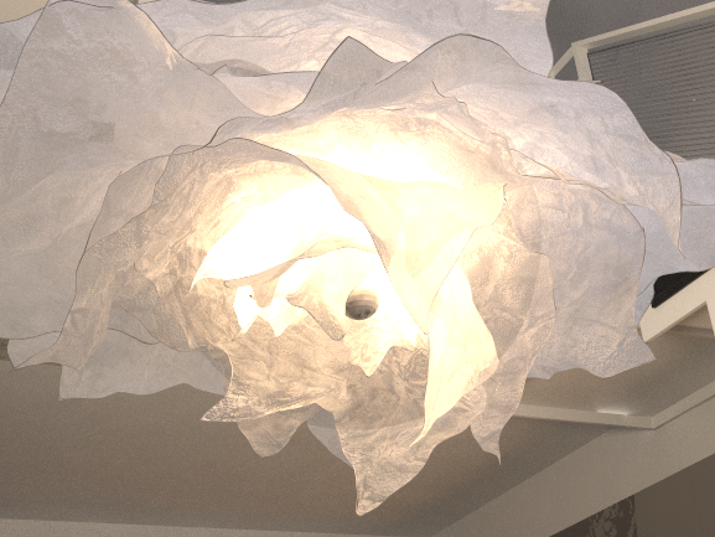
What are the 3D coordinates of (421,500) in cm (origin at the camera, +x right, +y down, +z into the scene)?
(34, 122, 572)

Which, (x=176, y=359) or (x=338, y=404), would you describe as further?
(x=176, y=359)

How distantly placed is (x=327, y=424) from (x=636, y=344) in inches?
22.2

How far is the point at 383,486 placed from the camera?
4.81 ft

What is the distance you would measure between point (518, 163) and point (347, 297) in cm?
30

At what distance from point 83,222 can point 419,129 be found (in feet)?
1.51

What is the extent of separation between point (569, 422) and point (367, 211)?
3.86 m

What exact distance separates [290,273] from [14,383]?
2938 mm

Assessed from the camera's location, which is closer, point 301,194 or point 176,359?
point 301,194

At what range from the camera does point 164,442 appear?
4.68 m

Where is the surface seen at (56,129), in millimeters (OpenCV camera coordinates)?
(-326, -150, 1191)

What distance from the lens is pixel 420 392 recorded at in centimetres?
163

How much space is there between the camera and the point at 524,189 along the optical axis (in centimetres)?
148

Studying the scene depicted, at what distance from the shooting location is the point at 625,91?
145 inches

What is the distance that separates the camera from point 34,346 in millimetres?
1675

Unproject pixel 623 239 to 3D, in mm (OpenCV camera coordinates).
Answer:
(370, -39, 1538)

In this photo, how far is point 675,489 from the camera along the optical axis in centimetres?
402

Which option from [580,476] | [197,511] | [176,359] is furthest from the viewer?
[197,511]

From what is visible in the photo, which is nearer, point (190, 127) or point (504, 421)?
point (190, 127)

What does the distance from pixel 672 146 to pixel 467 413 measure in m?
2.11

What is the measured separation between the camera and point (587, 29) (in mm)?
5641

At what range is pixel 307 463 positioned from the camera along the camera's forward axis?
16.6 feet

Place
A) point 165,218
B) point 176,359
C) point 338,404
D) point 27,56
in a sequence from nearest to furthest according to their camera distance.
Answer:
point 27,56 → point 165,218 → point 338,404 → point 176,359
